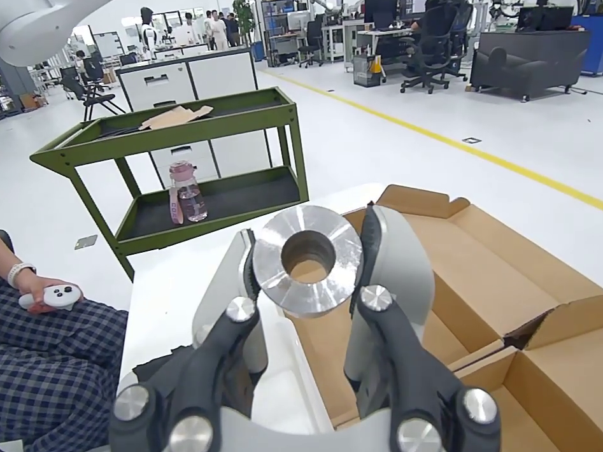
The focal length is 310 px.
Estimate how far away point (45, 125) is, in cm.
419.7
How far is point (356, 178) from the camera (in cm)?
205.9
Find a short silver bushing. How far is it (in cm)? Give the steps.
Pixel: (302, 233)
Opposite edges: (253, 261), (360, 261)
Apparent size = 360 - 253 = 107 px
Physical size ~ 3.8 cm
Distance = focal length * physical size / apparent size = 310 * 3.8 / 107 = 11.0 cm
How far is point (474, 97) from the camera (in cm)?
333.5
